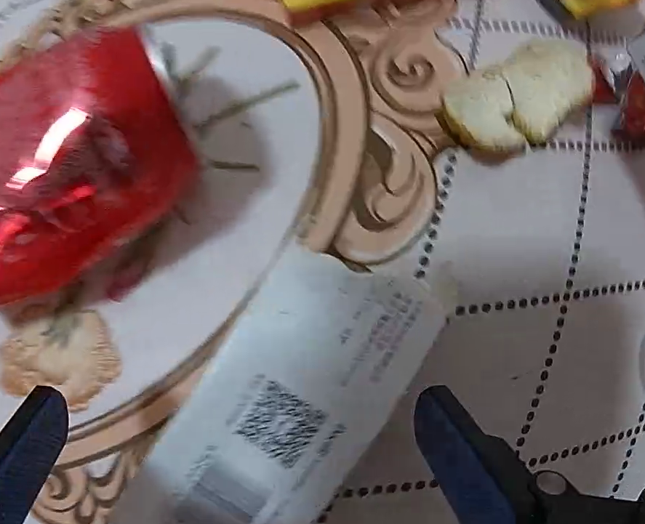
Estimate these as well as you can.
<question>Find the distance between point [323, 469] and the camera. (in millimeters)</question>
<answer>Close to 97 mm.</answer>
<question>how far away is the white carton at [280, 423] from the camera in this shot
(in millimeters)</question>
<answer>98 mm.</answer>
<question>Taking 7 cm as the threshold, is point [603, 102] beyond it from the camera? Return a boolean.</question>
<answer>true</answer>
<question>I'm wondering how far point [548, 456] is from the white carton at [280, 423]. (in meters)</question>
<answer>It comes to 0.10 m.</answer>
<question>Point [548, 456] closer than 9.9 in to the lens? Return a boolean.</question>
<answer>true</answer>
